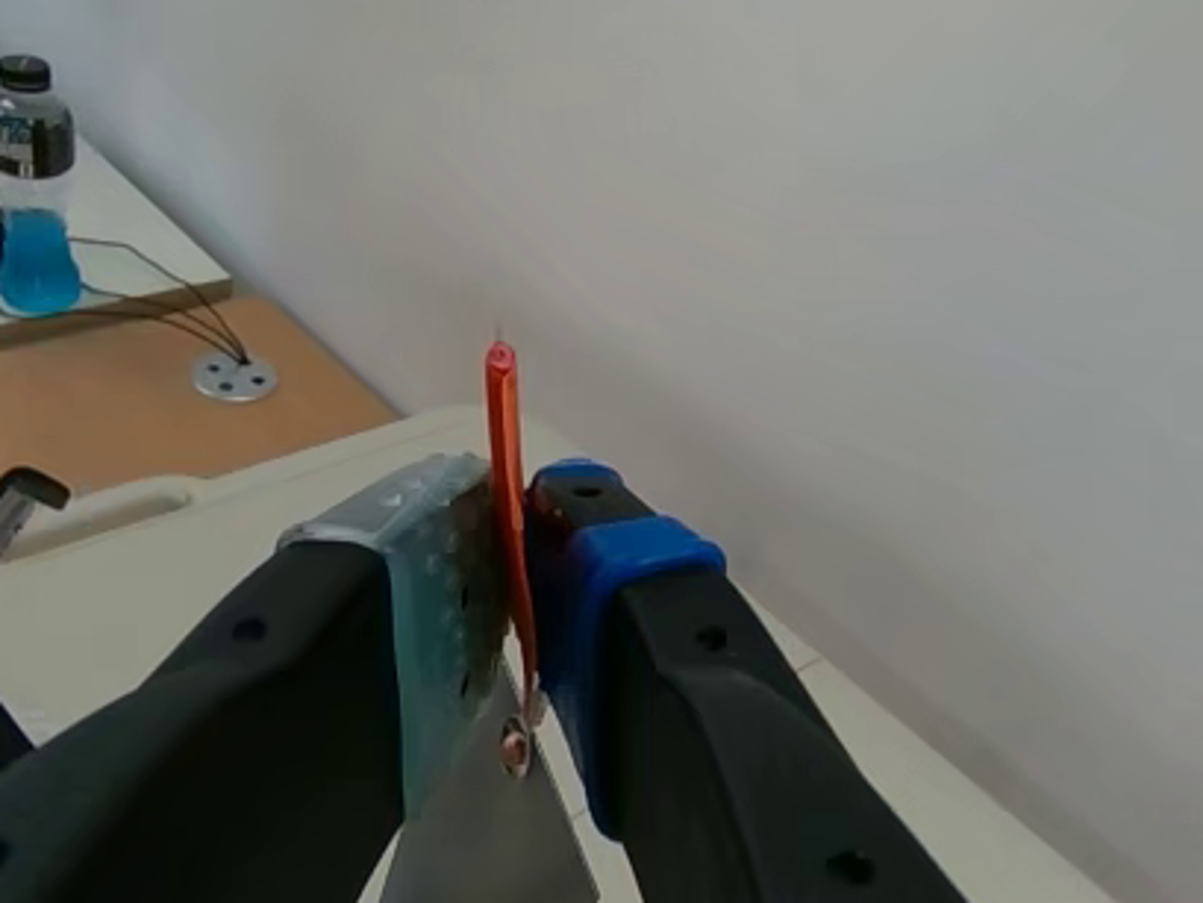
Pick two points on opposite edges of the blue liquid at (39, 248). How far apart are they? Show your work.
Physical span: about 9.1 cm
Edge pixels: (39, 210), (39, 313)
Span in the image = 313 - 210 = 103 px
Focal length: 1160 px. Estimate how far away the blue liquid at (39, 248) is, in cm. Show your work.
Depth = focal length * physical span / span in the image = 1160 * 9.1 / 103 = 102.5 cm
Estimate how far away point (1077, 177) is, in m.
0.58
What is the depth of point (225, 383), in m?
1.03
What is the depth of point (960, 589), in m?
0.70
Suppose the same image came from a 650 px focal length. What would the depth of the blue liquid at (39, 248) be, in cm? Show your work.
Depth = focal length * physical span / span in the image = 650 * 9.1 / 103 = 57.4 cm
